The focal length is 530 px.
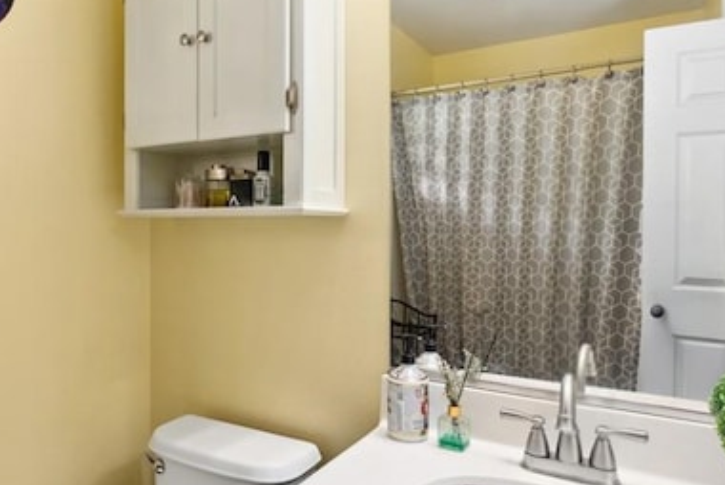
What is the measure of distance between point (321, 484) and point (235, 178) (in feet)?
2.36

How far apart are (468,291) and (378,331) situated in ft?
0.73

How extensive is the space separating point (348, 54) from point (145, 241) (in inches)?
32.2

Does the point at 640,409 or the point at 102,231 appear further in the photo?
the point at 102,231

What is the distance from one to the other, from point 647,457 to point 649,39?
75cm

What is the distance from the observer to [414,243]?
121 cm

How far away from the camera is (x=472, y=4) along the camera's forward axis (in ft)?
3.82

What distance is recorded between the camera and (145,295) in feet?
5.08

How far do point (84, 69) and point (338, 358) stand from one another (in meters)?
1.01

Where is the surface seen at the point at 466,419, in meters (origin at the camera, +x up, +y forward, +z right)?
(-0.36, 1.12, 0.21)

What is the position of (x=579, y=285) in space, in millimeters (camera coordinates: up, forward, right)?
(-84, 1086, 414)

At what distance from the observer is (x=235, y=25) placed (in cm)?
116

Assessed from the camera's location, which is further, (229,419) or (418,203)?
(229,419)

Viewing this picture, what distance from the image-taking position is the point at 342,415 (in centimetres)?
128

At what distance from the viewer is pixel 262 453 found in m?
1.19

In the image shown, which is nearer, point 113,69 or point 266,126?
point 266,126

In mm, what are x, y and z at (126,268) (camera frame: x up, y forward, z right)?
(-76, 1485, -697)

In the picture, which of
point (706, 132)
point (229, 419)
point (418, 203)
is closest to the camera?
point (706, 132)

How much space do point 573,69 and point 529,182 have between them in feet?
0.75

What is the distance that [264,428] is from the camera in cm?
138

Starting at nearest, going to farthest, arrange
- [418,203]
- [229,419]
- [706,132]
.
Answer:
1. [706,132]
2. [418,203]
3. [229,419]

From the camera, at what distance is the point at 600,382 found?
3.50 feet

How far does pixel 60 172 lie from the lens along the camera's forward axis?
129 centimetres
